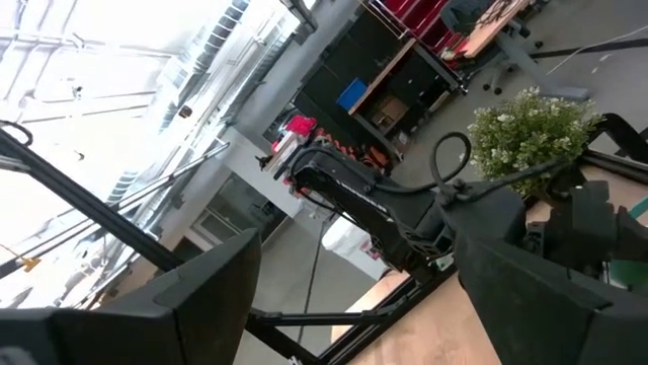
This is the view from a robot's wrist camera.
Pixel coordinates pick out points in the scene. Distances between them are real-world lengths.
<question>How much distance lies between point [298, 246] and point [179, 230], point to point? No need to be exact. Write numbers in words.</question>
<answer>One hundred ninety-three centimetres</answer>
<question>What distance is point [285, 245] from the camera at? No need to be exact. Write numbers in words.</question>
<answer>Five hundred forty-four centimetres</answer>
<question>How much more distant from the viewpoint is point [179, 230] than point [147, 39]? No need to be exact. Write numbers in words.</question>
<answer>One hundred ninety-five centimetres</answer>
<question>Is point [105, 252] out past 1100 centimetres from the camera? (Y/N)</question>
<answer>N</answer>
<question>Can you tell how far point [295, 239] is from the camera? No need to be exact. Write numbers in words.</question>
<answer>Five hundred thirty-eight centimetres</answer>
